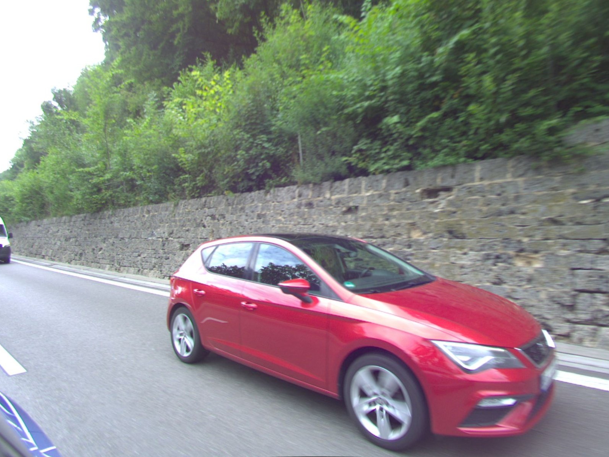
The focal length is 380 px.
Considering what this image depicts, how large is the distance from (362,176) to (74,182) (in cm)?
1873

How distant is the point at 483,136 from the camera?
5.77 m

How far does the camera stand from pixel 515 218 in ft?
17.2

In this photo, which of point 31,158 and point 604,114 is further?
point 31,158

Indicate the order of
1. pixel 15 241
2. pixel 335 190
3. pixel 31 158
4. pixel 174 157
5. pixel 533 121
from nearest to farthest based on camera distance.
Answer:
pixel 533 121
pixel 335 190
pixel 174 157
pixel 15 241
pixel 31 158

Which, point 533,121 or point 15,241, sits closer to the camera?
point 533,121

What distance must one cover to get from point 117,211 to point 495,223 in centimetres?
1475

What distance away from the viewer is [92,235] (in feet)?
56.4

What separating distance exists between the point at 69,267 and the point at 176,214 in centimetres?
928

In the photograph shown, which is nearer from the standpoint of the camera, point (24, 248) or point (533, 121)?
point (533, 121)

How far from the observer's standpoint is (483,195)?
5640mm

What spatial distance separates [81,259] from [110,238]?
3.04 m

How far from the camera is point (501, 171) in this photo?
18.1 ft

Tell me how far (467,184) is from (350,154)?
8.59 ft

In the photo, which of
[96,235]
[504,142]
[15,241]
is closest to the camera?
[504,142]

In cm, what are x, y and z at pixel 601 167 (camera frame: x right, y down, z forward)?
(377, -75, 468)

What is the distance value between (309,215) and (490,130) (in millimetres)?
3770

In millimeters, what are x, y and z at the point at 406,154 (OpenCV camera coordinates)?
(1881, -1327, 6928)

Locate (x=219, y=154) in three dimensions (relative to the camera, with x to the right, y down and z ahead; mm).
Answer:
(-2707, -2307, 12222)

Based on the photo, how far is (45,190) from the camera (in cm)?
2201

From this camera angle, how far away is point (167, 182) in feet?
45.0

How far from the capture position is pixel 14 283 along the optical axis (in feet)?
41.4

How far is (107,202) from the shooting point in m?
16.7
